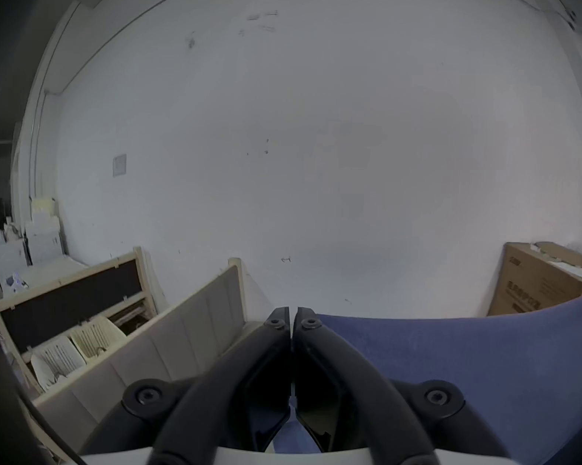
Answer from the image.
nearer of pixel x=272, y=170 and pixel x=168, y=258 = pixel x=272, y=170
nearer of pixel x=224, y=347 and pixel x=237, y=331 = pixel x=224, y=347
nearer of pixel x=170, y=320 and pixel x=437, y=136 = pixel x=170, y=320
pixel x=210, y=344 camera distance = 31.7 in
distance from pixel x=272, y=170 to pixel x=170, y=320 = 31.5 in
